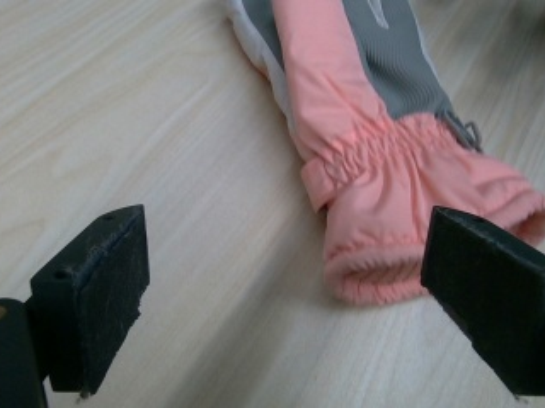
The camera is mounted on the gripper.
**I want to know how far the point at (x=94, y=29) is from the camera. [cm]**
approx. 21.2 cm

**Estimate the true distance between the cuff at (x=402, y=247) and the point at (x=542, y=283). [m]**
approx. 0.072 m

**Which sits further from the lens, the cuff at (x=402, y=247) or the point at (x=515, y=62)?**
the point at (x=515, y=62)

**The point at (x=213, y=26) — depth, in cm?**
approx. 22.9 cm

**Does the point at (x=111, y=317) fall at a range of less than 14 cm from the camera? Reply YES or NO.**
YES

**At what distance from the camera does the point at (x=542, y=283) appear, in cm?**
approx. 6.5 cm

